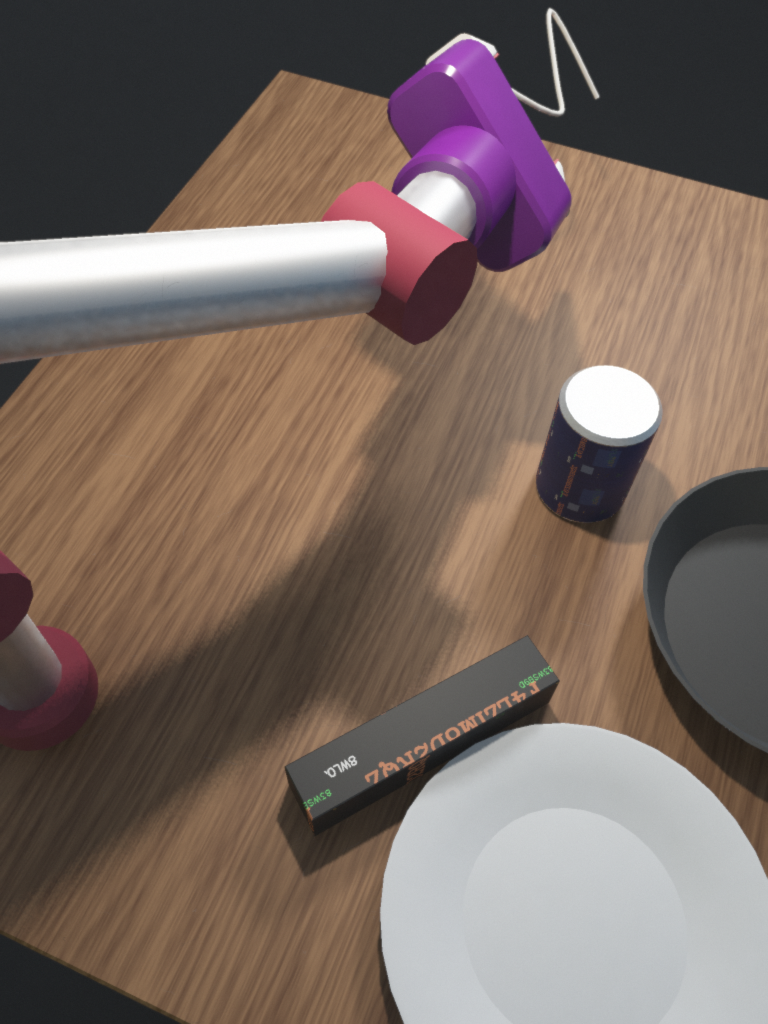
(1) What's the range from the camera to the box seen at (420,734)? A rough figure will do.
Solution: 58 cm
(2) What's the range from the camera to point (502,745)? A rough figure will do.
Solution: 60 cm
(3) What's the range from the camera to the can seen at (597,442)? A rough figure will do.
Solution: 63 cm
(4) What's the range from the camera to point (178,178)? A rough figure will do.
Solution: 210 cm
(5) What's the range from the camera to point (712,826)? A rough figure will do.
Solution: 57 cm
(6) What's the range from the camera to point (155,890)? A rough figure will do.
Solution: 56 cm
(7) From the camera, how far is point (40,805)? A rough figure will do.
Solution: 59 cm
